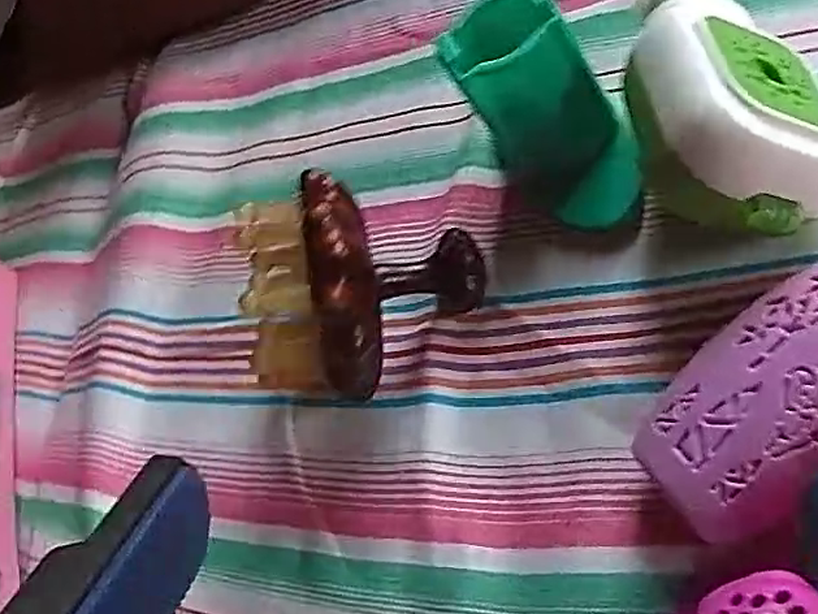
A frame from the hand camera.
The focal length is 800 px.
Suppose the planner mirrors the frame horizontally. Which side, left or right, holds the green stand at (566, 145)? left
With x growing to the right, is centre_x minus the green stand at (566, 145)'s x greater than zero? no
